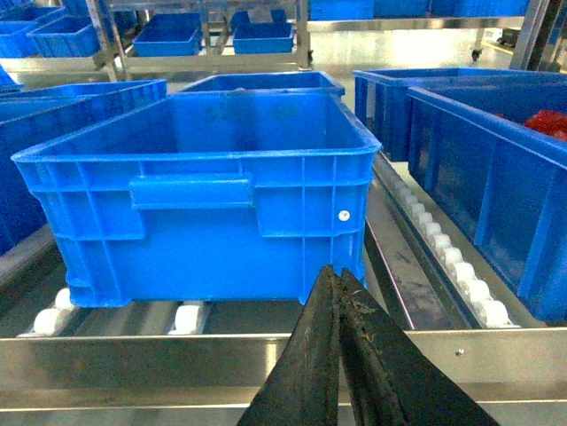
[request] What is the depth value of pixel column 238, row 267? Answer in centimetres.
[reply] 33.8 cm.
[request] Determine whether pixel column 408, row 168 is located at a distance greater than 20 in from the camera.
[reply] Yes.
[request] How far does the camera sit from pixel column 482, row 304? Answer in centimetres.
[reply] 37.4 cm.
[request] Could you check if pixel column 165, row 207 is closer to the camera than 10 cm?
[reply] No.
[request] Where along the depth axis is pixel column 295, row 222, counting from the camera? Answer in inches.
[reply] 12.6 in.
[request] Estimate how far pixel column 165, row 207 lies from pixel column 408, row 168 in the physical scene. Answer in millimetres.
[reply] 553 mm.
